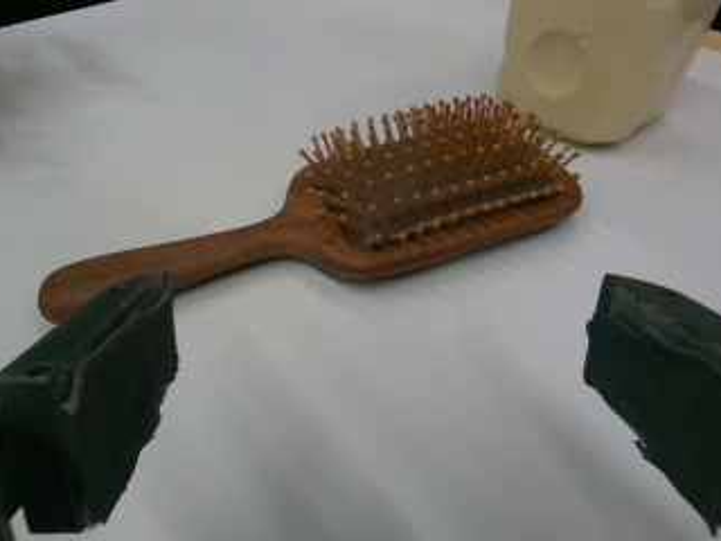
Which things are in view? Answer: In view are a hairbrush, part of a pale object with round dents, two gripper jaws and a white surface.
Where along the depth axis is the hairbrush handle at pixel <181, 258>, counting from the camera? Report lengths in cm. A rough figure will do. Spell it out. Answer: twenty centimetres
What's the depth to the surface at <697, 217>? Report lengths in cm. A rough figure will do. Spell it out. Answer: twenty-four centimetres
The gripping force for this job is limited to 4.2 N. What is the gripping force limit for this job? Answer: The gripping force limit is 4.2 N.
Which object, the surface at <219, 156> or the surface at <424, 307>, has more distance to the camera? Answer: the surface at <219, 156>
Tell me the distance between the camera and the surface at <176, 503>. Report lengths in cm. A rough figure will do. Spell it out. Answer: fifteen centimetres
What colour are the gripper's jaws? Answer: The gripper's jaws are dark green.
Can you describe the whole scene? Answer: A wooden paddle hairbrush lies on a white surface with its bristles facing up. Part of a cream-coloured object with round dents stands behind it, and two worn gripper jaws reach in from the lower left and right.
